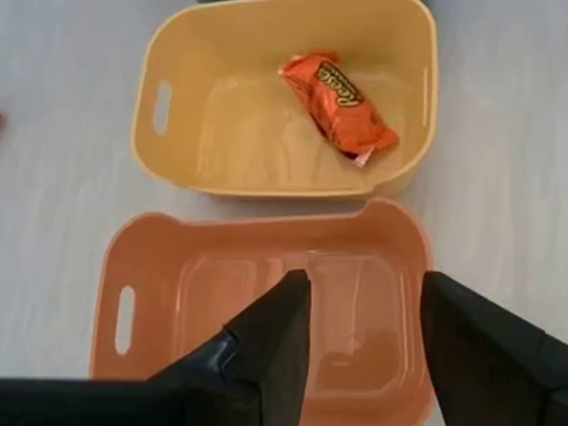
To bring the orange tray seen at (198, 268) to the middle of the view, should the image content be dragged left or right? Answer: Right.
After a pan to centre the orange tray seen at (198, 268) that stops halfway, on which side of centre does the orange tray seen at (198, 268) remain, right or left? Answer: Left.
